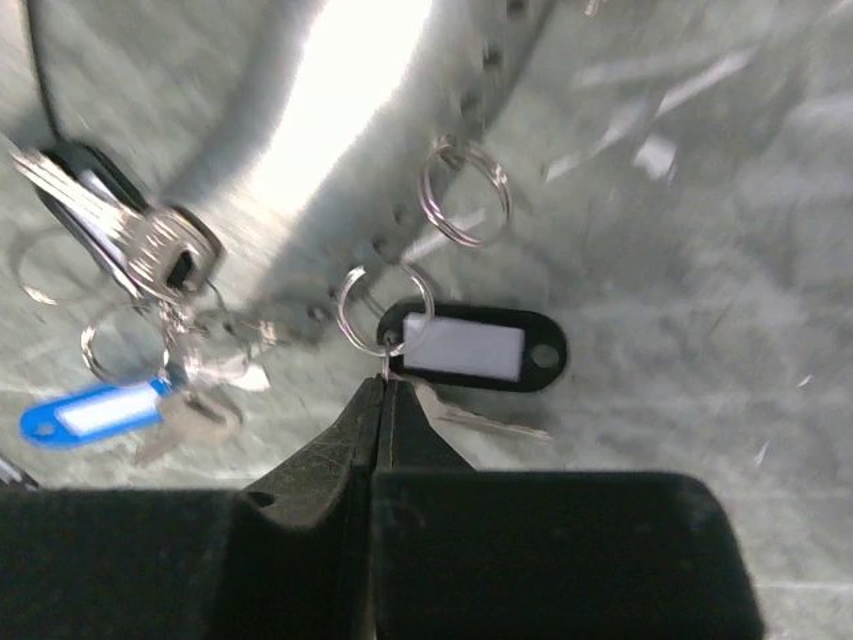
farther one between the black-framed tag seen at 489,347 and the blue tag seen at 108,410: The blue tag
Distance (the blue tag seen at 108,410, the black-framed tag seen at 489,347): 12.6 centimeters
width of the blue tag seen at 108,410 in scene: 1.7 centimeters
